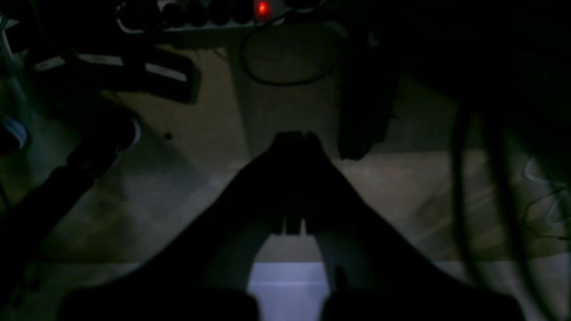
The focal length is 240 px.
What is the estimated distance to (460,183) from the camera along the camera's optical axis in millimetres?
833

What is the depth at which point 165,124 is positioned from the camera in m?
0.710

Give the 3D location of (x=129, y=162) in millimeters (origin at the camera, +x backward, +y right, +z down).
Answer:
(-805, -538, -2)

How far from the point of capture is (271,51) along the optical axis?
576 mm

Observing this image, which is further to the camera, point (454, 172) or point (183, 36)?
point (454, 172)

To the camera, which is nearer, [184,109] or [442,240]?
[184,109]

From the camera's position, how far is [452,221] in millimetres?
947

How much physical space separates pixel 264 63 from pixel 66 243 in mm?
1281

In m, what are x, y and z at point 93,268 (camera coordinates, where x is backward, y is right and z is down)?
(-1.144, -0.941, 0.503)

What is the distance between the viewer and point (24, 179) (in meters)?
0.881

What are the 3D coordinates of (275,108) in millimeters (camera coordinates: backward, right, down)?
(-664, -40, -149)

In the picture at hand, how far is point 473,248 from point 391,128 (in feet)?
2.491

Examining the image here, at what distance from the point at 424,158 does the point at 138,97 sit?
2.847 ft

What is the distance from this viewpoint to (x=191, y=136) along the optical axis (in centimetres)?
73.0

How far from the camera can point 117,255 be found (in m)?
1.161

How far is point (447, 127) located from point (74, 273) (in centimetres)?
165.2

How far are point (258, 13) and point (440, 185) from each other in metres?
0.787

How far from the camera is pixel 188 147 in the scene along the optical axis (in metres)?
0.755

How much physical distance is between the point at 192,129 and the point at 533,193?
1.164 meters

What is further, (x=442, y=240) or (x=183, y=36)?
(x=442, y=240)

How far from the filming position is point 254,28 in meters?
0.548
